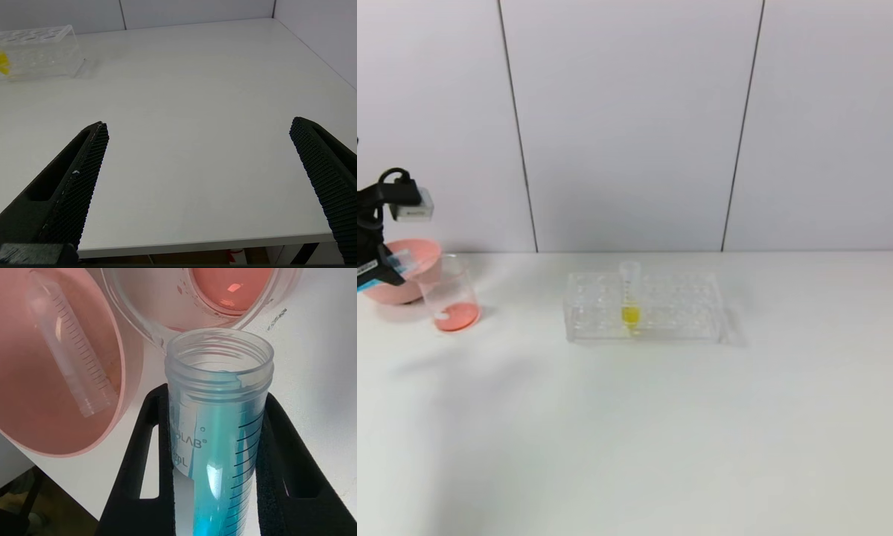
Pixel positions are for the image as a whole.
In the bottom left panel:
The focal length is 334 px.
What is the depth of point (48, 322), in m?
0.252
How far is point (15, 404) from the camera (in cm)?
27.1
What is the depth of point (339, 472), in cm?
24.9
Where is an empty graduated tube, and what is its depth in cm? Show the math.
Location: (72, 355)
Endpoints: (30, 272), (102, 410)
Apparent size = √((102 − 30)² + (410 − 272)²) = 156 px
Actual size ≈ 11.7 cm
Distance = focal length × actual size / apparent size = 334 × 11.7 / 156 = 25.0 cm
